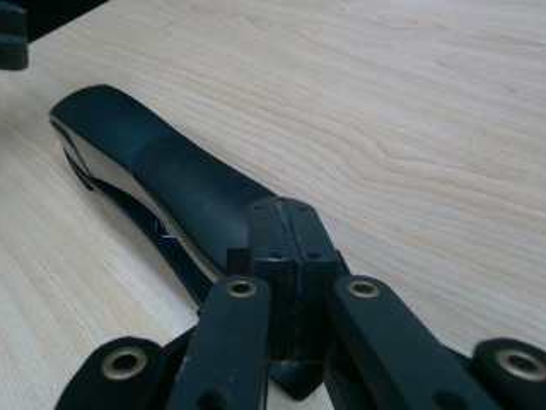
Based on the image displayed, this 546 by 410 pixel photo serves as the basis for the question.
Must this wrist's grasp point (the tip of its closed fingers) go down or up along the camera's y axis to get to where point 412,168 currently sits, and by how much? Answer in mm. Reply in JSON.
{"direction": "up", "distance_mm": 28}

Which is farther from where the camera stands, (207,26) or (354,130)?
(207,26)

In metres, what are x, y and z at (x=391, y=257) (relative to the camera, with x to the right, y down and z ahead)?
(0.060, 0.026, 0.192)

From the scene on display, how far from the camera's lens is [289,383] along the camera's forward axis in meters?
0.153

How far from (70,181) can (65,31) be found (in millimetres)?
292

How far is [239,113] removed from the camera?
285 millimetres

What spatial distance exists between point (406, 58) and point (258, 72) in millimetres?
120

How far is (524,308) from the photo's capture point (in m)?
0.169

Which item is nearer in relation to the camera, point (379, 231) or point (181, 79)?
point (379, 231)

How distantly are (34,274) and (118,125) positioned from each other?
104 millimetres

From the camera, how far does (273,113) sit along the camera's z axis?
0.279 m

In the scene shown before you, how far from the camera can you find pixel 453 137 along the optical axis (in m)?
0.240

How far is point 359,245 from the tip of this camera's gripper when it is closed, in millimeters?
98

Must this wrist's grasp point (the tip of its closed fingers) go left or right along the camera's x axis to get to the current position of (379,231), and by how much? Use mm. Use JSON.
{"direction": "right", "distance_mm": 56}

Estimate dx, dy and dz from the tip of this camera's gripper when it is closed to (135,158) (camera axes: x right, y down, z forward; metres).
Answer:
(-0.070, -0.030, 0.069)

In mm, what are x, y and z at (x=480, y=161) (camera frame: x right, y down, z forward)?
(121, -26, 225)

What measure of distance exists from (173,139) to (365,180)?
11.5 cm

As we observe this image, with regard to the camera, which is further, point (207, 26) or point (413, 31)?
point (207, 26)

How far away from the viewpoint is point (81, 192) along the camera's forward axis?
25.2 cm

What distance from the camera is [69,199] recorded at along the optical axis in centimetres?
24.9

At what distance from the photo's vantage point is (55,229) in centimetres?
23.2

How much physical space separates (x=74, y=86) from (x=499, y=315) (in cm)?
38.2

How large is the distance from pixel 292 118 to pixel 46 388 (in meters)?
0.219

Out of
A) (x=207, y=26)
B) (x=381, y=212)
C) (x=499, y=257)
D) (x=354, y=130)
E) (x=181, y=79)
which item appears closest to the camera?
(x=499, y=257)

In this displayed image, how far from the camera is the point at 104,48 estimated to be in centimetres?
39.2

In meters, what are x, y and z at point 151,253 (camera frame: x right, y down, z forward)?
(-0.071, 0.028, 0.211)

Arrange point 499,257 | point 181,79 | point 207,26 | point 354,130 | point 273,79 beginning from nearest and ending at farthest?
point 499,257
point 354,130
point 273,79
point 181,79
point 207,26
